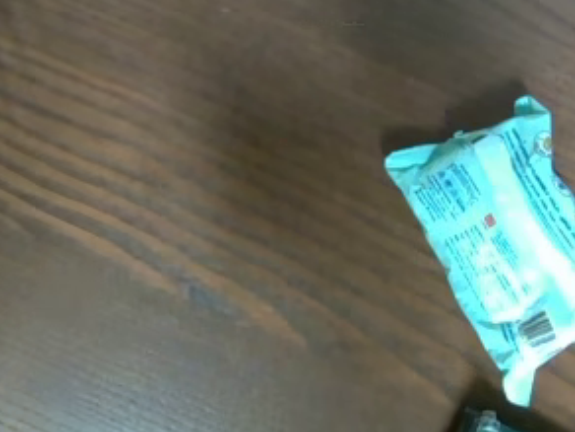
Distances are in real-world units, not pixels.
Point column 119, row 172 and point column 493, row 20 are 20 cm apart.
Of point column 493, row 20 and point column 62, row 334, the one with the larger depth is point column 493, row 20.
The camera is separated from point column 119, row 172 by 30 cm.
